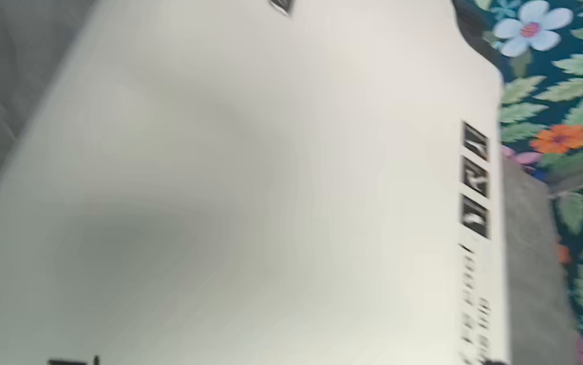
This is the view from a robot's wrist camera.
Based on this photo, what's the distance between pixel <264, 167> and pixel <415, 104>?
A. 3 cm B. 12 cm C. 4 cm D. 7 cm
B. 12 cm
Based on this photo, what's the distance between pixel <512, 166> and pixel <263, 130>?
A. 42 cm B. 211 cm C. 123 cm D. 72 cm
D. 72 cm
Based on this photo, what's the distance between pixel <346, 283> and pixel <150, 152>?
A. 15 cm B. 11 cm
B. 11 cm
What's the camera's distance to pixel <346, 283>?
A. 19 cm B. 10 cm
A. 19 cm
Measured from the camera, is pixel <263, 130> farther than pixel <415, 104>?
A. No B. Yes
A. No
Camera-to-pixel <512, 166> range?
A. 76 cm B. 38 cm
A. 76 cm
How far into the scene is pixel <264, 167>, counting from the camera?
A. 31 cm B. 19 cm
B. 19 cm
